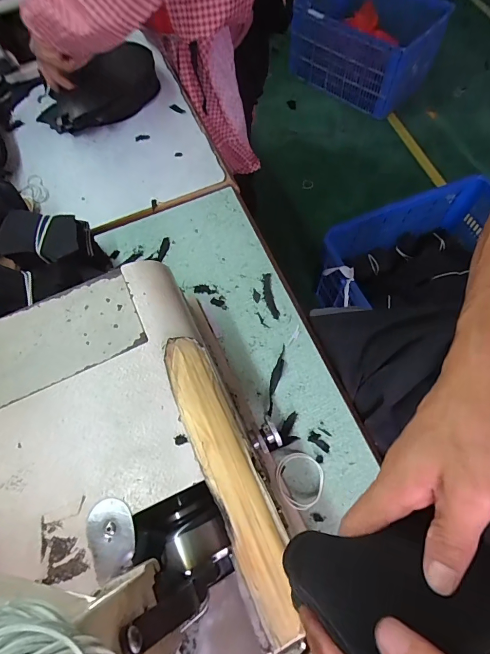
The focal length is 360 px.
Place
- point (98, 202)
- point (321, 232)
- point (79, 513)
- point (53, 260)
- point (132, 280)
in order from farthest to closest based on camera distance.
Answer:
point (321, 232) > point (98, 202) > point (53, 260) > point (132, 280) > point (79, 513)

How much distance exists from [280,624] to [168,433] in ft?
0.512

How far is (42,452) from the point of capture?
0.301 meters

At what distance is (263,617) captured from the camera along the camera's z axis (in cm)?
25.4

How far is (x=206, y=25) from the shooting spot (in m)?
0.558

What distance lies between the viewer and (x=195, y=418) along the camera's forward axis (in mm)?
304

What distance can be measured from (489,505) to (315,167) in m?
1.585

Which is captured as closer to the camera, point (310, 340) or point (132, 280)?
point (132, 280)

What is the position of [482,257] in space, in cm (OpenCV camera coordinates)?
(17.9, -5.2, 27.3)

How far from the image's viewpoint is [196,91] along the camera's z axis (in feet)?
2.271

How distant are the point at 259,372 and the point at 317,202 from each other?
4.004 ft

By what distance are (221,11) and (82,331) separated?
539 mm

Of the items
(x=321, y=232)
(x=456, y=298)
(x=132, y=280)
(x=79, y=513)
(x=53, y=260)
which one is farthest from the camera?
(x=321, y=232)

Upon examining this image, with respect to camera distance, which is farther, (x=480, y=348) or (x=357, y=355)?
(x=357, y=355)

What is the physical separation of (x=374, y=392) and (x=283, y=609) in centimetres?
26.6

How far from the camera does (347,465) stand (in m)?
0.417

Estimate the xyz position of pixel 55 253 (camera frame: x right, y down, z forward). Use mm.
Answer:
(-239, -93, 457)

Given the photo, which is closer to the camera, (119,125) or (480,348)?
(480,348)

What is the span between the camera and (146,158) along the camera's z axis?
1.982 ft

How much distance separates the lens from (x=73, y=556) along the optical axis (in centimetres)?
27.1

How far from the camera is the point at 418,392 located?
1.392ft

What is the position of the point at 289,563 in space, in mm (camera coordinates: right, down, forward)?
(27, 144, 221)

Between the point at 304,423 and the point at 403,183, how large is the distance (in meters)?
1.487
